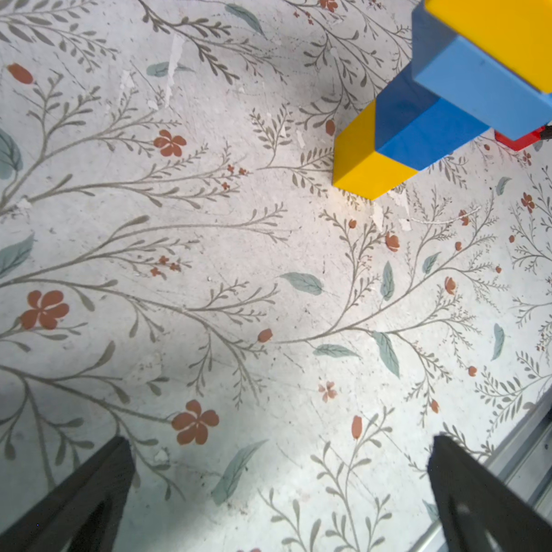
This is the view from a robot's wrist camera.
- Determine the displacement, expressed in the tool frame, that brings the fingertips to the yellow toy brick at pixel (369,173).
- 5.2 cm to the right, then 5.6 cm up, then 12.2 cm forward.
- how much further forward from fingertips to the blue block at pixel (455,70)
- 6.9 cm.
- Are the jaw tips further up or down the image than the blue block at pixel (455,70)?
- Down.
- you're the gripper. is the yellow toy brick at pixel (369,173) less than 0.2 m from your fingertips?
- Yes.
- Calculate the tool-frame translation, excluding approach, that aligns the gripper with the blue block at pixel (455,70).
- 6.4 cm to the right, then 10.0 cm up.
